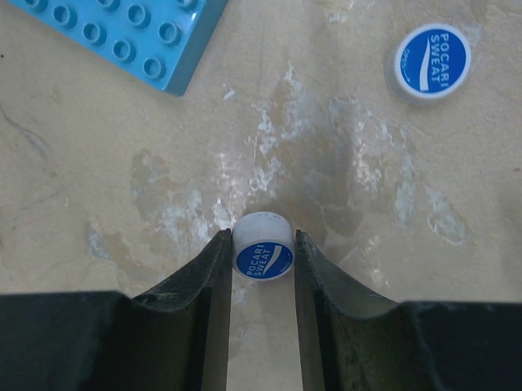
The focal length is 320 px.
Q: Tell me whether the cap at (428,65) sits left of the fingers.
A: nope
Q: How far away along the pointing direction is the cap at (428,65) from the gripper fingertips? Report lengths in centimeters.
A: 4.1
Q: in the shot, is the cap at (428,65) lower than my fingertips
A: nope
